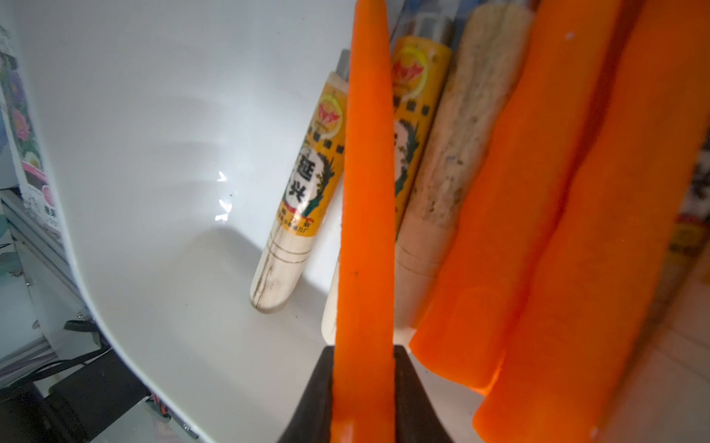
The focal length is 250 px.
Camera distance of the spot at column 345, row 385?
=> 7.0 cm
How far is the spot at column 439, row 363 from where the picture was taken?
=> 9.0 cm
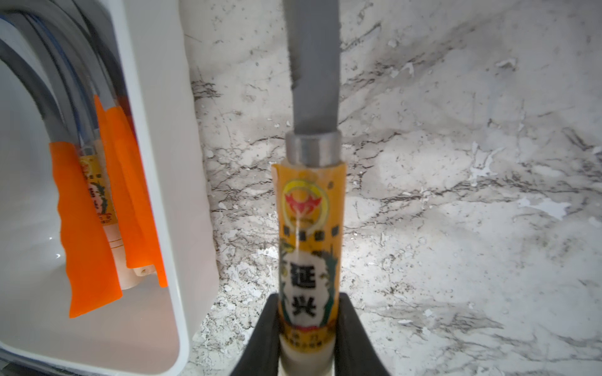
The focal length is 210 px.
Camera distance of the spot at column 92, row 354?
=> 18.9 cm
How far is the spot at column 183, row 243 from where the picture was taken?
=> 15.0 cm
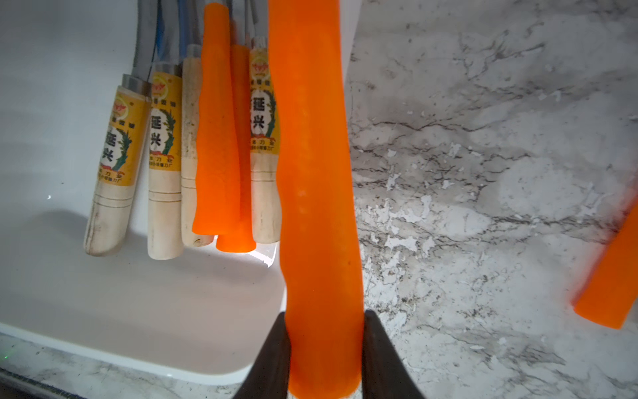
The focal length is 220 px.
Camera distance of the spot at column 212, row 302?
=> 18.6 cm
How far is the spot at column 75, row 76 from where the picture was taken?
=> 17.7 cm
